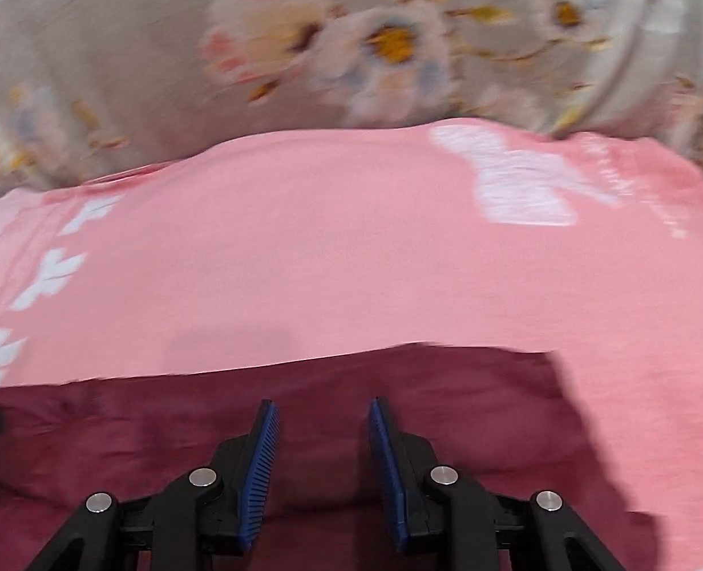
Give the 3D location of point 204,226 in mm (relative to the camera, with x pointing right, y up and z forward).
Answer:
(-157, 67, 356)

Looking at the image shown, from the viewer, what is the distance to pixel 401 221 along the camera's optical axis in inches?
12.80

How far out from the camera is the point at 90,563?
0.117 ft

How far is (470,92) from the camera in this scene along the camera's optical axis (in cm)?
49.0

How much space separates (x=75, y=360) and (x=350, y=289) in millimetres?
246

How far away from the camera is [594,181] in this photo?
16.88 inches

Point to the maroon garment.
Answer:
[467,412]

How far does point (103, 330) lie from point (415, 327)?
0.867ft

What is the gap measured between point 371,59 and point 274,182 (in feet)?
0.807

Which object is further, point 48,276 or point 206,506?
point 48,276

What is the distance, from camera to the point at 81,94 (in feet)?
1.206

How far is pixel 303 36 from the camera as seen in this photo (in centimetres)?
39.3

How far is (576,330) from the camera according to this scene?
21.2 centimetres

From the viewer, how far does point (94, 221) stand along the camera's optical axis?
0.418 m

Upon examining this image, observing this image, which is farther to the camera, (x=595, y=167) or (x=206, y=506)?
(x=595, y=167)

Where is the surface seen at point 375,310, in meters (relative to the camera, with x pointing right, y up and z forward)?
(0.017, -0.017, 0.246)

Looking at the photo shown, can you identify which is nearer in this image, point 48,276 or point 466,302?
point 466,302

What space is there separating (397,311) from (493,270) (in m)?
0.090
